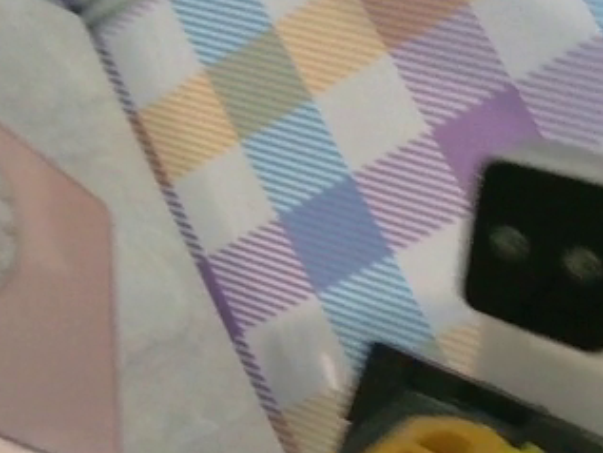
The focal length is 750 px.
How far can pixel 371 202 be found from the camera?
0.734 metres

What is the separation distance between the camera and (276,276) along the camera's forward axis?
2.507 feet

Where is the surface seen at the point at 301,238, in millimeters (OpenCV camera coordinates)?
(0, 13, 756)

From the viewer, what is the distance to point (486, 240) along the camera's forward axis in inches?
6.93

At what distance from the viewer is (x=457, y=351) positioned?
2.316ft

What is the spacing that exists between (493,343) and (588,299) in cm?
3.1

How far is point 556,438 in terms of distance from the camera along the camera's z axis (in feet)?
0.533

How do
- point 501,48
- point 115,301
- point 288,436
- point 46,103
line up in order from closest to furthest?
point 115,301, point 46,103, point 501,48, point 288,436

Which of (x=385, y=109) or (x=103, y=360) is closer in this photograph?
(x=103, y=360)

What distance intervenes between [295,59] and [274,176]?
119mm

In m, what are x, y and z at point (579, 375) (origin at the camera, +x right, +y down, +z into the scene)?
(0.068, 0.036, 0.178)

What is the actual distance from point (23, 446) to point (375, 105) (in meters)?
0.516

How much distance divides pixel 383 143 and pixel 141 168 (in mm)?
234

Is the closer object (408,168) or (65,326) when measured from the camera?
(65,326)

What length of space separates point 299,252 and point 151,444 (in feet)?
0.953

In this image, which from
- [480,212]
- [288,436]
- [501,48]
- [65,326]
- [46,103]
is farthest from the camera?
[288,436]

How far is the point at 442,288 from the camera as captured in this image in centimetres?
71.1

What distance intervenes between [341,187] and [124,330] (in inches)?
10.96

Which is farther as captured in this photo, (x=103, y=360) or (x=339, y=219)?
(x=339, y=219)

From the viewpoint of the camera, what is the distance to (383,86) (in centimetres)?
73.1

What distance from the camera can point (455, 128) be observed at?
27.89 inches

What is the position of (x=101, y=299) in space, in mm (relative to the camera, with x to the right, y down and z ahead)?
(-105, 39, 395)

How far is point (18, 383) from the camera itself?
31.2 centimetres
